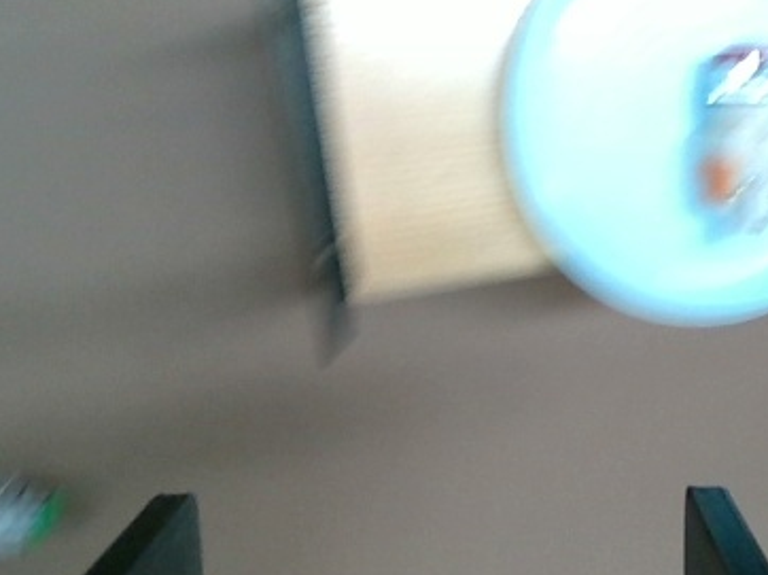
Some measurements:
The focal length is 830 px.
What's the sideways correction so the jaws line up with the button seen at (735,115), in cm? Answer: 11.6 cm to the right
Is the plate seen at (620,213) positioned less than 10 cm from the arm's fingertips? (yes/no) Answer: no
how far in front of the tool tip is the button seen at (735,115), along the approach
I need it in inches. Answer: ~8.4 in
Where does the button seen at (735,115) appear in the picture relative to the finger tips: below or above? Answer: above
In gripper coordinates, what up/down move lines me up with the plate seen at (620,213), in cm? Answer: 3.7 cm up
